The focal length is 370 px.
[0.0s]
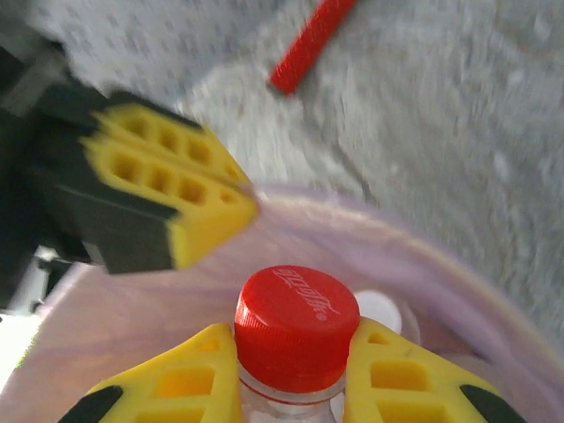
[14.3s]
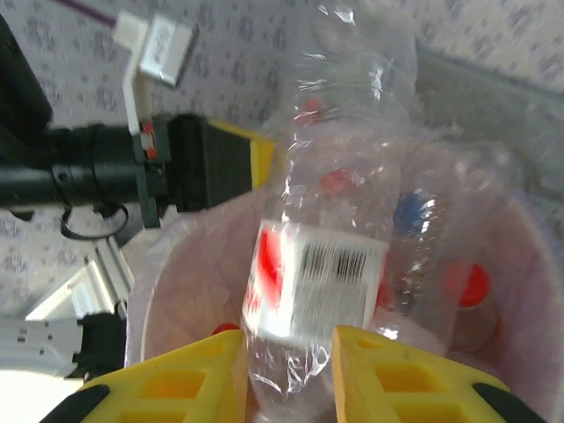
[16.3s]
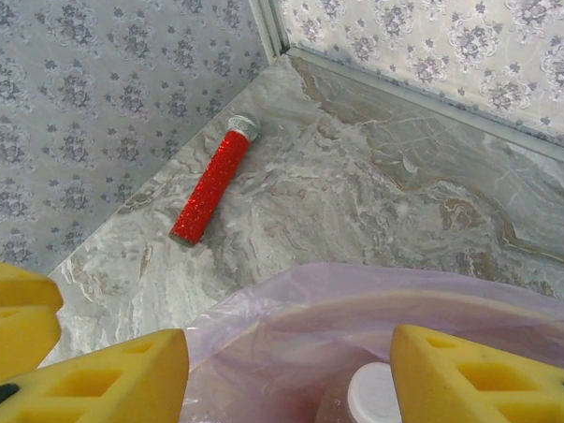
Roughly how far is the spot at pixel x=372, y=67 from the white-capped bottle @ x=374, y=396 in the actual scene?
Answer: 22.2 in
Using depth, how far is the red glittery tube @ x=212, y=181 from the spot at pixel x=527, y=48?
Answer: 17.0 in
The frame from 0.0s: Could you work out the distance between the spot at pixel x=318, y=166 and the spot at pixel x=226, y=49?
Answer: 13.5 in
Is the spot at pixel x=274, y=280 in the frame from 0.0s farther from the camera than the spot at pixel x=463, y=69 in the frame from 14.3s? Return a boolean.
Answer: False
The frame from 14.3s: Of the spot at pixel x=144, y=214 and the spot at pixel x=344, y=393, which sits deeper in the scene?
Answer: The spot at pixel x=144, y=214
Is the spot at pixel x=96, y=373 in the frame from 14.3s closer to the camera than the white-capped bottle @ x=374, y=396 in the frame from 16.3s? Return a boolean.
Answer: False
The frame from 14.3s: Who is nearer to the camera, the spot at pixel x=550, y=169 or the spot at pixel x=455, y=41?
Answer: The spot at pixel x=550, y=169
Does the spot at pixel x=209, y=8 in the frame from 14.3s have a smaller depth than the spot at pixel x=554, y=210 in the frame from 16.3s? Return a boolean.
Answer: False
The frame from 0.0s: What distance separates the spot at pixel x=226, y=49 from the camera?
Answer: 26.6 in
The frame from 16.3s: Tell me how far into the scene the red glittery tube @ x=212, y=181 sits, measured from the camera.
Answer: 21.1 in
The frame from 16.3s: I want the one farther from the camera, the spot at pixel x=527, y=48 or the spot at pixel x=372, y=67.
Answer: The spot at pixel x=372, y=67
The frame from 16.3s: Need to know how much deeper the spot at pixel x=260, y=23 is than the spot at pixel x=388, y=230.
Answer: 8.5 in
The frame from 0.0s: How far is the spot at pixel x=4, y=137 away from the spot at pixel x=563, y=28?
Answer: 21.1 in
